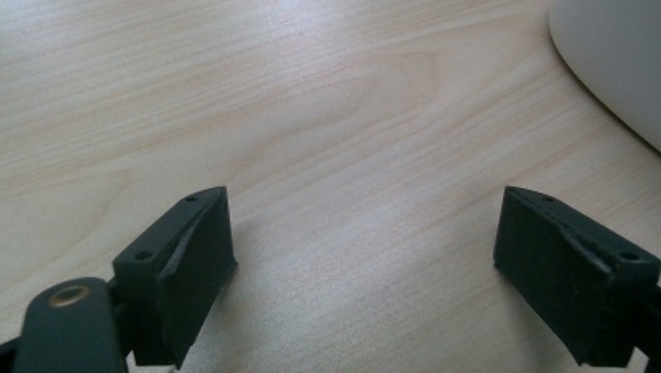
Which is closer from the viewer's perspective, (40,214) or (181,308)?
(181,308)

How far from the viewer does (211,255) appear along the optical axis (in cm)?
8.2

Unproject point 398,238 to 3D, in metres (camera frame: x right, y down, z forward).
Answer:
(0.023, 0.018, 0.118)

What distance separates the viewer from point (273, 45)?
0.533 feet

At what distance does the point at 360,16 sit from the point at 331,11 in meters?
0.015

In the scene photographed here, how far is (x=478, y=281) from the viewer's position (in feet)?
0.365

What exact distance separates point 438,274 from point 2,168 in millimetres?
165

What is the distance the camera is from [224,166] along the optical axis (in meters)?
0.131

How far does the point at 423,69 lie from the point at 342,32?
0.143ft

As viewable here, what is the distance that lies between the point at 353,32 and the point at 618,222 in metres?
0.133

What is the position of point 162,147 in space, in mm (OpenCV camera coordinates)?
(-66, -15, 135)

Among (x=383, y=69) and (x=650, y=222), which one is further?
(x=383, y=69)

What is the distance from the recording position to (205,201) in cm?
8.3

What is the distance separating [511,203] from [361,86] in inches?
3.36

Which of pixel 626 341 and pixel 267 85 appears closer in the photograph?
pixel 626 341

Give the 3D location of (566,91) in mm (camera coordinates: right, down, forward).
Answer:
(102, -41, 149)

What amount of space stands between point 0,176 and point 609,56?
0.238 meters

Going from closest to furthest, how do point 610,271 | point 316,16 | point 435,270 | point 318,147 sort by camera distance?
point 610,271 → point 435,270 → point 318,147 → point 316,16

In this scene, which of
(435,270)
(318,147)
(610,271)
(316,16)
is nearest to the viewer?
(610,271)

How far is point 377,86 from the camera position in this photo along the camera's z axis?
151mm

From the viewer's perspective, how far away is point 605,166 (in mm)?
132

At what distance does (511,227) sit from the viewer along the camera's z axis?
0.290 ft

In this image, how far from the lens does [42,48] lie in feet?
0.531
